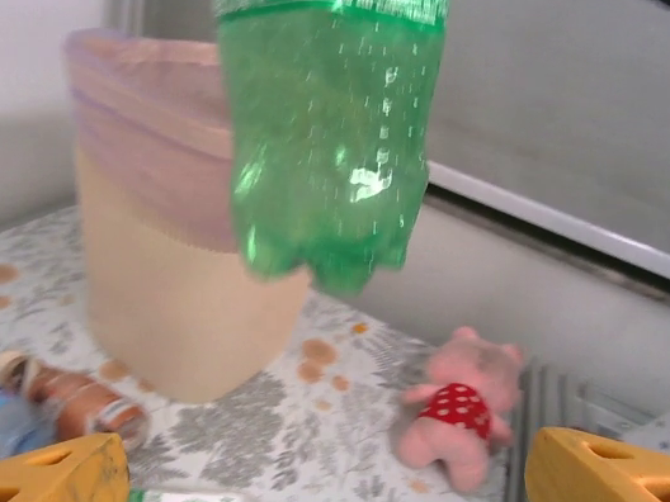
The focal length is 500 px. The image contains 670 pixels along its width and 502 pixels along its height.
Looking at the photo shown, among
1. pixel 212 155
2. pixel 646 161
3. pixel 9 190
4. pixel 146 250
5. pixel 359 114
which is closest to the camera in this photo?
pixel 359 114

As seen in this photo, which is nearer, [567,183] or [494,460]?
[494,460]

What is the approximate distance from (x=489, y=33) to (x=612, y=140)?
0.675ft

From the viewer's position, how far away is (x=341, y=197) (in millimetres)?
126

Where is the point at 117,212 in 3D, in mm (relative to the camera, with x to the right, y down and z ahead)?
(-187, -33, 422)

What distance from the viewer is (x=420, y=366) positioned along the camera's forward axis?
666mm

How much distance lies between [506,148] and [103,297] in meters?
0.541

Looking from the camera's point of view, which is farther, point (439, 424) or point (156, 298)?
point (439, 424)

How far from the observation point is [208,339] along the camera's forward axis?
17.95 inches

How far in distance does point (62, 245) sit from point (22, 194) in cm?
13.8

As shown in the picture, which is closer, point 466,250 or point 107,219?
point 107,219

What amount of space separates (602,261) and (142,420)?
0.632 meters

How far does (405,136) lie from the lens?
0.129 metres

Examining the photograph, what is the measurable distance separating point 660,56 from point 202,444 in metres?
0.663

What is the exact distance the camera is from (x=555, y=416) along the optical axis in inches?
25.92

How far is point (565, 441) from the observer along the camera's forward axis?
8.2cm

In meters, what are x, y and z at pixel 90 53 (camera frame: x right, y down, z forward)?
(-0.193, -0.156, 0.390)

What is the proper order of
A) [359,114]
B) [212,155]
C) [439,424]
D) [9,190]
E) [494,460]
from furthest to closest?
[9,190]
[494,460]
[439,424]
[212,155]
[359,114]

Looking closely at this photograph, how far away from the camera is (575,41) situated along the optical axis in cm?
61.8

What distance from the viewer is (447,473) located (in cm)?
52.6

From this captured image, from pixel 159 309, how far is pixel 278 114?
0.357 m

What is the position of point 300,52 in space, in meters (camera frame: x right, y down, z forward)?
(-0.008, -0.047, 0.121)

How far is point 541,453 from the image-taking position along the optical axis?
0.289 feet
